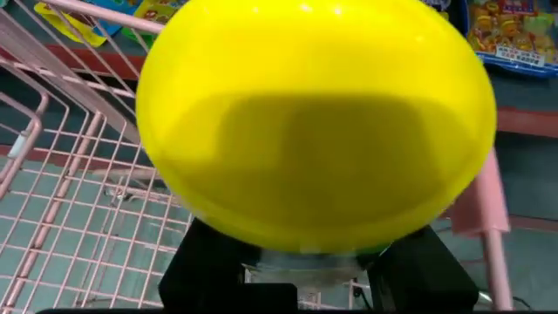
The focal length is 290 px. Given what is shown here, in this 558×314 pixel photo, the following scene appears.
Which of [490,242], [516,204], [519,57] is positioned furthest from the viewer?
[516,204]

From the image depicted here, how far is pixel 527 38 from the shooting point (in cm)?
44.6

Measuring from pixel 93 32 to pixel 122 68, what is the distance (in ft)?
0.216

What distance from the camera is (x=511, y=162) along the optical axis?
87.2 centimetres

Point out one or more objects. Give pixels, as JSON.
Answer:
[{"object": "yellow lid", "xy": [314, 122]}]

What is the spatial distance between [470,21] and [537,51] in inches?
4.23

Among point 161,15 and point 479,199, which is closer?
point 479,199

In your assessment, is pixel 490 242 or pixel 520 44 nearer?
pixel 490 242

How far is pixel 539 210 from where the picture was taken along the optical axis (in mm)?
825

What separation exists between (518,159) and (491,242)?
97.4 cm

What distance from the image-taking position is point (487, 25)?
455 mm

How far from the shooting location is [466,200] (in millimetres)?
159

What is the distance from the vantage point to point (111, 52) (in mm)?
420

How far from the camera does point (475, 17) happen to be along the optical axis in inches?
18.14

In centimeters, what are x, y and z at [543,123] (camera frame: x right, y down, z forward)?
(41.2, -6.2, 44.1)

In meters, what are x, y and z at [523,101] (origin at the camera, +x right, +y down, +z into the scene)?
(0.374, -0.094, 0.432)

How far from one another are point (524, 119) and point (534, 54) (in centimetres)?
10.0

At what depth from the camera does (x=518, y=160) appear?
0.879m
